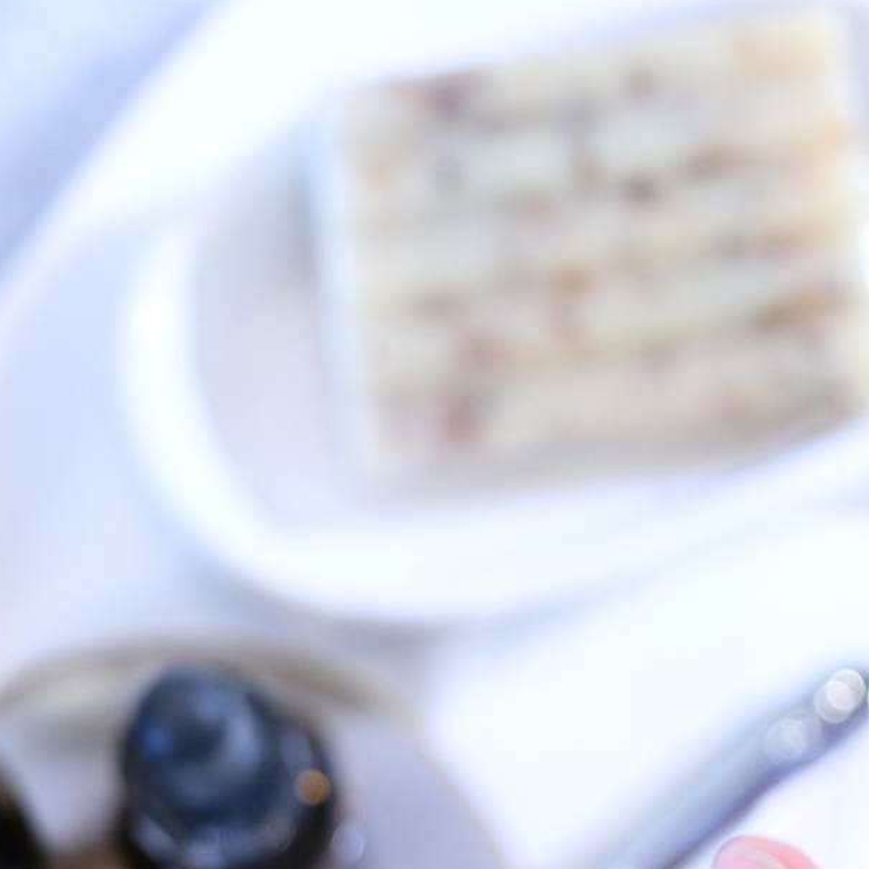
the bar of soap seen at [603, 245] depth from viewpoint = 38.5 cm
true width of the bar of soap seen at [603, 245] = 7.8 cm
